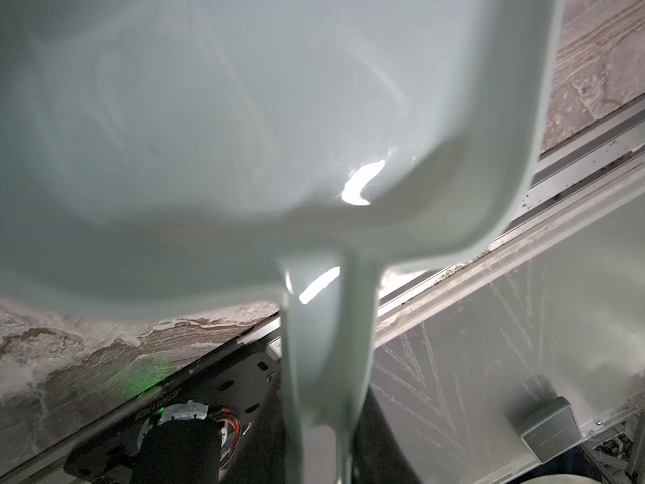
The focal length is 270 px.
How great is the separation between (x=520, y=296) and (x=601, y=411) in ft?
1.23

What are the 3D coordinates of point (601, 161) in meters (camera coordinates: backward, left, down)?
(-0.225, -0.233, -0.063)

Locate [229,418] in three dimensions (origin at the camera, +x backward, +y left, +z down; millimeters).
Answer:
(-249, 81, 144)

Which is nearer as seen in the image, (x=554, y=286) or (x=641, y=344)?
(x=554, y=286)

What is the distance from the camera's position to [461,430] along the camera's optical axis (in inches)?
15.12

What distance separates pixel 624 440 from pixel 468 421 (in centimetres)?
51.6

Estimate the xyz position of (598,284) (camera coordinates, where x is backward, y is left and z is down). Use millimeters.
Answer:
(-296, -296, 42)

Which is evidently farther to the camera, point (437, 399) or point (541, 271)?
point (437, 399)

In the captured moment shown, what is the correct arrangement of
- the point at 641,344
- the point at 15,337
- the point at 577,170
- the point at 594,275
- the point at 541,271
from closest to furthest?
the point at 15,337 < the point at 577,170 < the point at 541,271 < the point at 594,275 < the point at 641,344

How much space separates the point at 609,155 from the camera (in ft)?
0.73

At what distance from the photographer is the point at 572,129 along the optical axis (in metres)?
0.20

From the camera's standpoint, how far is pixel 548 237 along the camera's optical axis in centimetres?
24.7

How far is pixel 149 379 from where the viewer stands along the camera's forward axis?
231 millimetres

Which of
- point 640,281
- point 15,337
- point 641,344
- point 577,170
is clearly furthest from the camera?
point 641,344

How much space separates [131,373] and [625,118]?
43.4cm

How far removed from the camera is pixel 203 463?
22.3 cm

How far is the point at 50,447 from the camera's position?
0.806ft

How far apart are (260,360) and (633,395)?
2.019 ft

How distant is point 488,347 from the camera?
307 mm

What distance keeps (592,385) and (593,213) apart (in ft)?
1.01

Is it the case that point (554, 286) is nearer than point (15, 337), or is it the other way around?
point (15, 337)

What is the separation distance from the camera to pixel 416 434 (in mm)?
363

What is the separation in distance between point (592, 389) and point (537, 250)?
1.064ft
